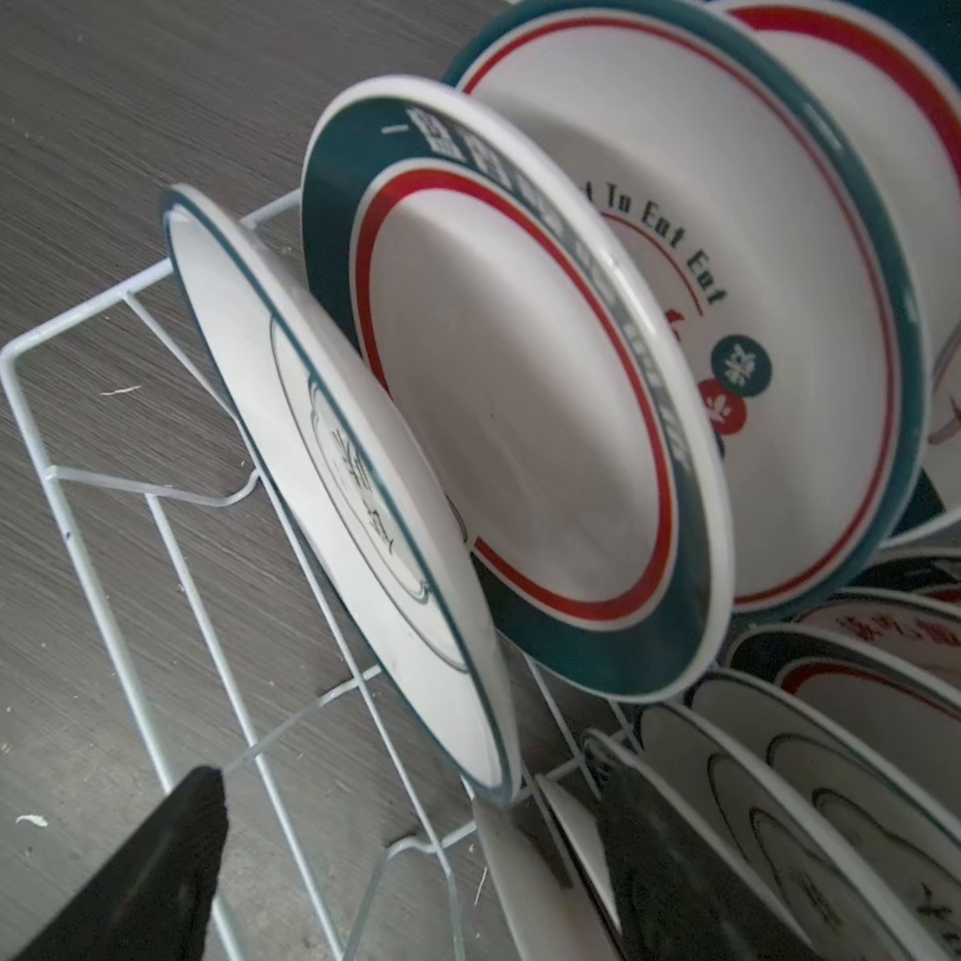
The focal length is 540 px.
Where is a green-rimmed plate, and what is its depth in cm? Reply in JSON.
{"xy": [715, 165], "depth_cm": 14.2}
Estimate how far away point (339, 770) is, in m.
0.272
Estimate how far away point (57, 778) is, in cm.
27.7
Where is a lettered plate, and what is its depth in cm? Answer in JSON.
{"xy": [475, 278], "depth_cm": 15.2}
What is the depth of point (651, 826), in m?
0.076
